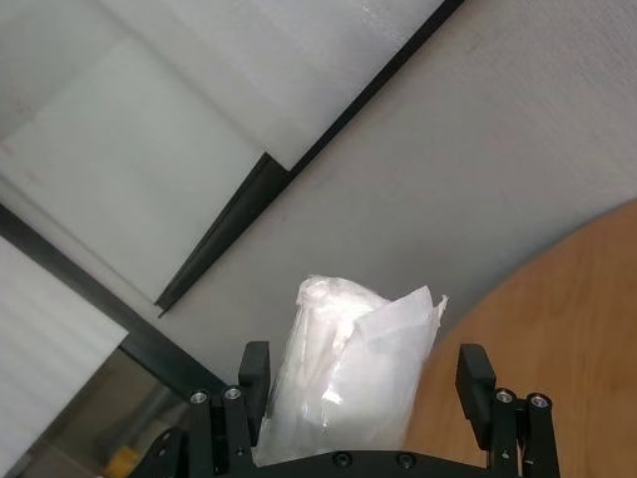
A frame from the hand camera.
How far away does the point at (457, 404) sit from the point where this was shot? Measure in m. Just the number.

0.456

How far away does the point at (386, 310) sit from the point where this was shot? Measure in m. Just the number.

0.156

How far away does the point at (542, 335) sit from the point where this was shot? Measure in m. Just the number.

0.423

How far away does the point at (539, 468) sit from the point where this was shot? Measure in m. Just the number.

0.117

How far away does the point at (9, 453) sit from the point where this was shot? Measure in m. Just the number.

1.865

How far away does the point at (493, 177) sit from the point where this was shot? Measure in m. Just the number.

0.522

